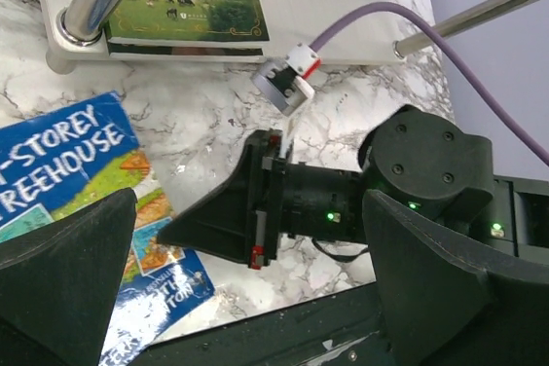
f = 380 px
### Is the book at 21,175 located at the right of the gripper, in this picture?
No

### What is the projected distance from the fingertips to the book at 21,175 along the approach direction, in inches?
3.0 inches

